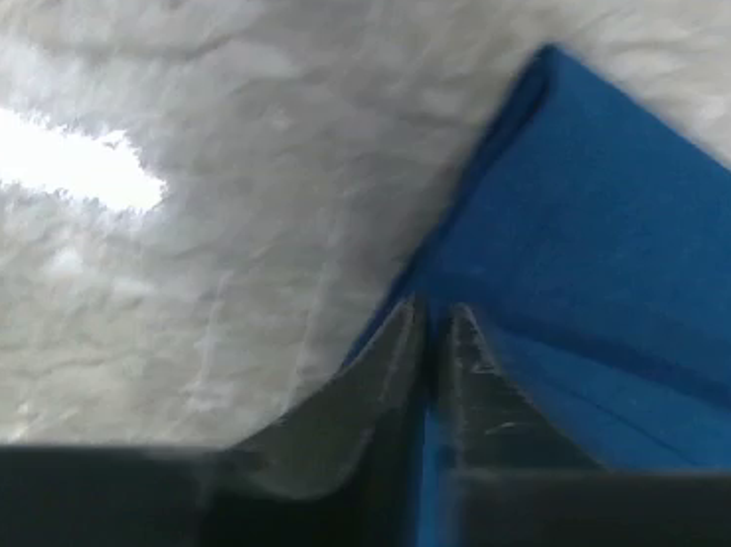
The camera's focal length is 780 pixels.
- left or right of the jaws: the navy cloth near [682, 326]
- Right.
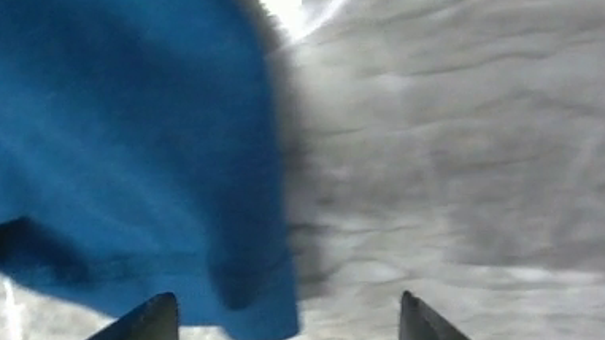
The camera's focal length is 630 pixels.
- left or right of the jaws: the blue cloth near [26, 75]
- Left.
